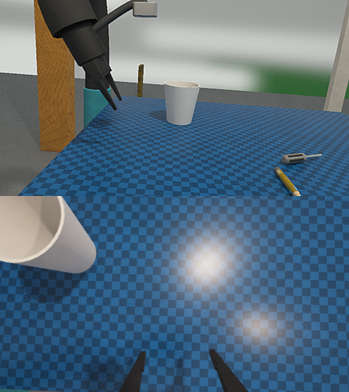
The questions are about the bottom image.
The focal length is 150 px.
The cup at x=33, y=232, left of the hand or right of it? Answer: From what I can see, left.
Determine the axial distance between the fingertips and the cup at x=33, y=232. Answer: The cup at x=33, y=232 is 0.100m ahead.
